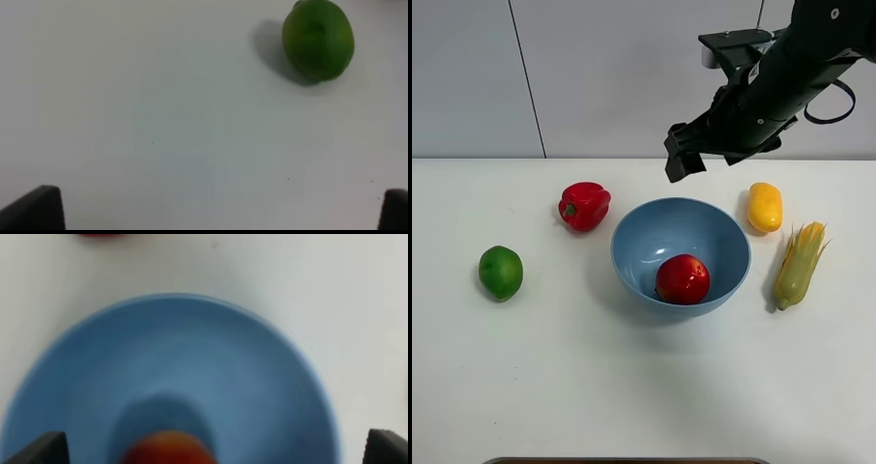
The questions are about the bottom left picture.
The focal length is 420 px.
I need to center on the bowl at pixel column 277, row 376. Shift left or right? That's right.
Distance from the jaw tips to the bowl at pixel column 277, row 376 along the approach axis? Roughly 15.3 cm.
